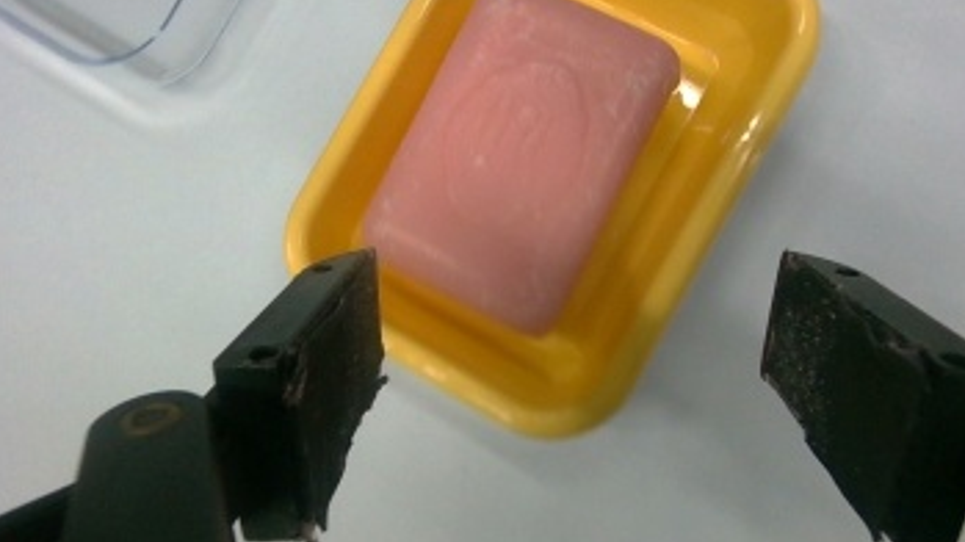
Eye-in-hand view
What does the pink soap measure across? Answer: 2.0 inches
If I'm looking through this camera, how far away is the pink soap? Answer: 5.4 inches
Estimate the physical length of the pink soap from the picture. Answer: 2.9 inches
